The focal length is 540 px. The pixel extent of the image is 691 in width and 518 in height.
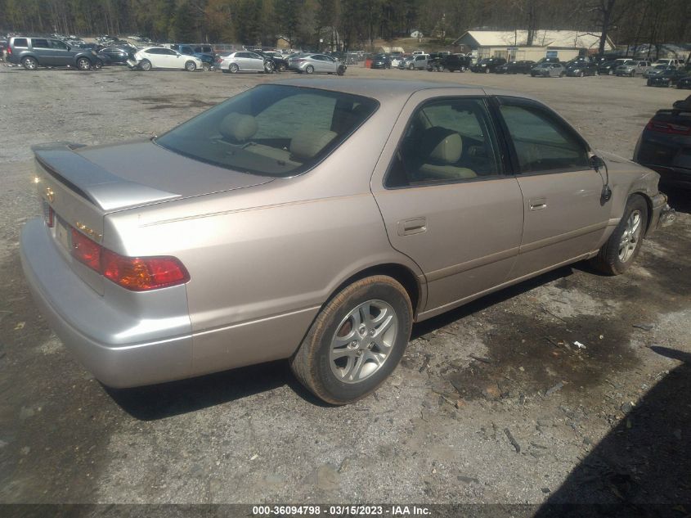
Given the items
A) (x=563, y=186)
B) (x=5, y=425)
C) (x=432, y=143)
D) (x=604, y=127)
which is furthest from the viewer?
(x=604, y=127)

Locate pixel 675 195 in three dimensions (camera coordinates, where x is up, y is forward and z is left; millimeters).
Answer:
(931, 7816, -4823)

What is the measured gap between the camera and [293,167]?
2678mm

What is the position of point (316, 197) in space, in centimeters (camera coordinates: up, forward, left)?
(29, 254, 14)

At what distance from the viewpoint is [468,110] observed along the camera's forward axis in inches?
135

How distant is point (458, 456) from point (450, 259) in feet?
3.60

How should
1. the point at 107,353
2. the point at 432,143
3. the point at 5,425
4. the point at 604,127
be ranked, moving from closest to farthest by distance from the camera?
the point at 107,353
the point at 5,425
the point at 432,143
the point at 604,127

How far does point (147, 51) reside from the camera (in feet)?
121

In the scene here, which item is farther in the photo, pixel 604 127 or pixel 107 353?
pixel 604 127

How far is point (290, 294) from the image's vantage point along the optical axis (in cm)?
246

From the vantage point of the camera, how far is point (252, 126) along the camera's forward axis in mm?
3273

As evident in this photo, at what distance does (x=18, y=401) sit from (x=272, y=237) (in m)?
1.72

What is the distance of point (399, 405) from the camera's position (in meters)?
2.96

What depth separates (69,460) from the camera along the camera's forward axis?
2.45 meters

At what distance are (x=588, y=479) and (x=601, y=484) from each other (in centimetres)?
6

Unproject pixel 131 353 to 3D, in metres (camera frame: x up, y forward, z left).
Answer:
(-0.38, 2.17, 0.87)

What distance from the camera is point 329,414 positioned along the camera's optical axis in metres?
2.87

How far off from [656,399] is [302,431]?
81.1 inches

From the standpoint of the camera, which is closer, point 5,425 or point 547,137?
point 5,425

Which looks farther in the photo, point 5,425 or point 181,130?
point 181,130

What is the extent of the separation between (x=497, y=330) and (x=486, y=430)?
113 centimetres

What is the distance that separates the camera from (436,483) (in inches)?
95.9

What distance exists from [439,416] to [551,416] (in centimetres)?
63
